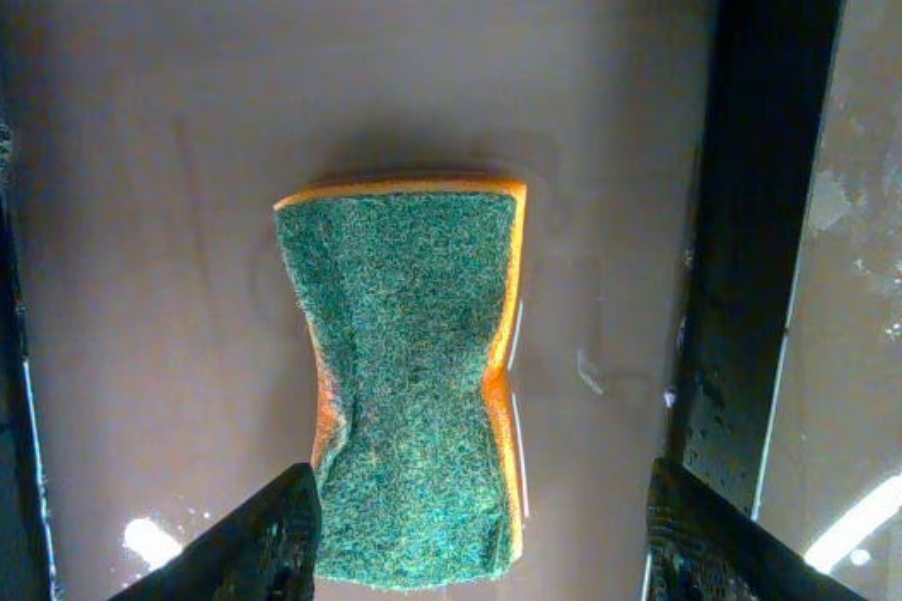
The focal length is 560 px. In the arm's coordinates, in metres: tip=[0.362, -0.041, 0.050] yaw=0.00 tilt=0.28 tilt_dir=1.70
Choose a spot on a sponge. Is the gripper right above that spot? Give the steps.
Sponge: at (400, 248)
Spot straight below the gripper: (488, 412)
Gap right in the picture ≈ -0.019 m
Gap up in the picture ≈ 0.038 m
Picture right, in the arm's axes = (cos(yaw), sin(yaw)) = (cos(0.00), sin(0.00)) = (1.000, 0.000)
Picture up, in the arm's axes = (-sin(yaw), cos(yaw)) = (0.000, 1.000)
Move = gap right · picture right + gap up · picture up = -0.019 · (1.000, 0.000) + 0.038 · (0.000, 1.000) = (-0.019, 0.038) m
New position = tip + move = (0.362, -0.041) + (-0.019, 0.038) = (0.343, -0.003) m
Distance to move = √((-0.019)² + 0.038²) = 0.042 m
Lined up (within 0.02 m)? 0.042 ≥ 0.02, so no
